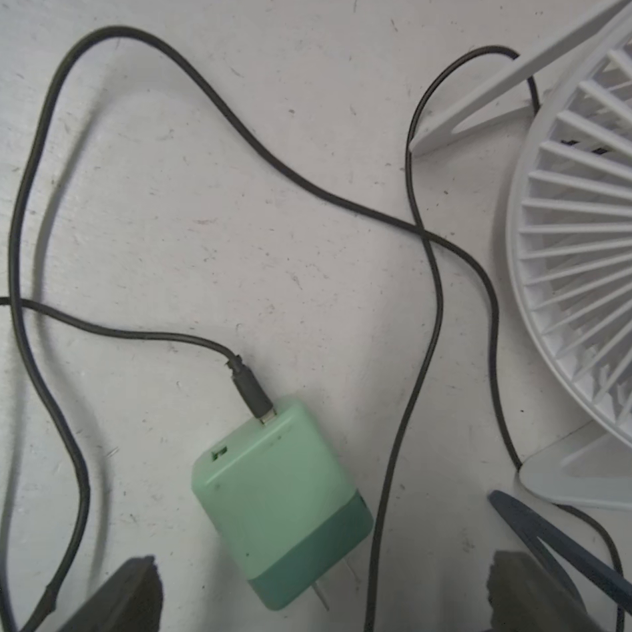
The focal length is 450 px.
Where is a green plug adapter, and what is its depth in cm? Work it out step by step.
Position in the image: (280, 498)
Edges: (224, 540), (340, 466)
Size in the image = √((340 - 224)² + (540 - 466)²) = 138 px
Actual size ≈ 4.0 cm
Distance from the camera = focal length · actual size / size in the image = 450 · 4.0 / 138 = 13.0 cm
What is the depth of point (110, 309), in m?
0.146
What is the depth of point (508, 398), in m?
0.189
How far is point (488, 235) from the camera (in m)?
0.186
